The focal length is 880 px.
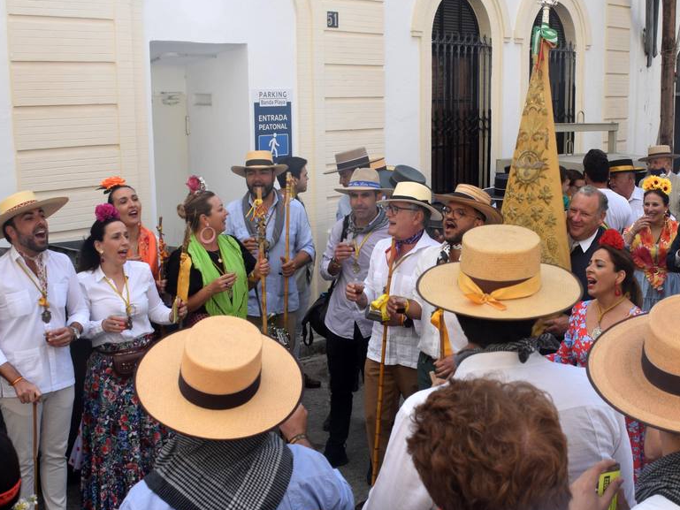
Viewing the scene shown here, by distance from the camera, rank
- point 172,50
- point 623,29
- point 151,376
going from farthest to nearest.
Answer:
1. point 623,29
2. point 172,50
3. point 151,376

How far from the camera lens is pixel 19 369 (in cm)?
464

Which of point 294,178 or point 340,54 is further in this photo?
point 340,54

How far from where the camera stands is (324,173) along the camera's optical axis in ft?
29.6

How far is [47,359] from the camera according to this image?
15.5 feet

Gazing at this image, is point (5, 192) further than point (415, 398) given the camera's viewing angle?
Yes

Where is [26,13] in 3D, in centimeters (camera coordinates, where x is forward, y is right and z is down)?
(676, -238, -184)

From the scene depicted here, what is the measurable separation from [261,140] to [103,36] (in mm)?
1826

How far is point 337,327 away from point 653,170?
5944 mm

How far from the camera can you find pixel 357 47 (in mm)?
9231

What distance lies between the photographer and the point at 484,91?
1103cm

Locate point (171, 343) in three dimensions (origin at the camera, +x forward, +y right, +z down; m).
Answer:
(2.66, -0.50, 0.27)

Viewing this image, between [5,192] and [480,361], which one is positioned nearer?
[480,361]

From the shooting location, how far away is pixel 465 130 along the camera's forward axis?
10.9 metres

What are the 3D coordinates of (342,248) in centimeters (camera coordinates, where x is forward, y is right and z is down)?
(594, 2, -4)

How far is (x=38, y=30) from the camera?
22.5ft

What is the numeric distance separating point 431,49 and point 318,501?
8355mm

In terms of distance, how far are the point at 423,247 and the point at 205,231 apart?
1.50 meters

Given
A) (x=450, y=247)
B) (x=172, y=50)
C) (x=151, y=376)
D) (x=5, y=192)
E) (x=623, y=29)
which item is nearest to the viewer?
(x=151, y=376)

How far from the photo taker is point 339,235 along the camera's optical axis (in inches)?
245

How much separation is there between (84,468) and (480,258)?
10.4ft

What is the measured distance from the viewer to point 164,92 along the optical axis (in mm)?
9083

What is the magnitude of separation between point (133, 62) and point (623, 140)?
8.57 m
